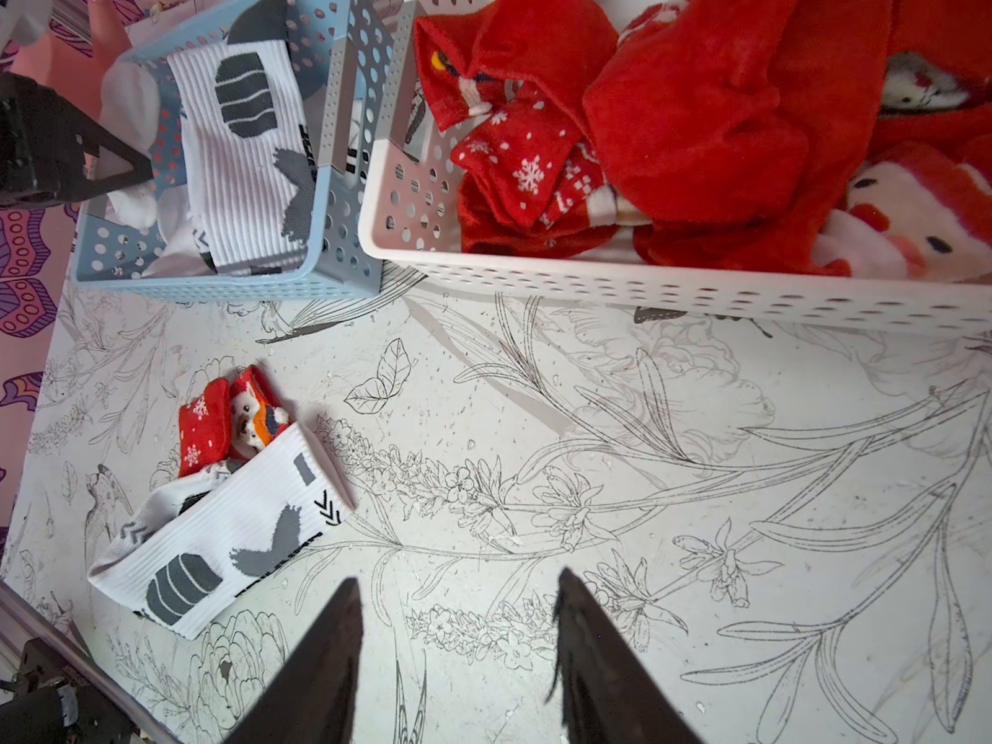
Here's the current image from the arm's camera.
If you had to point to where the white sock @ (227, 544) is, would you point right or left of centre?

left

If this photo were rotated 360 degrees, which side would the white sock @ (227, 544) be on, left or right?

left

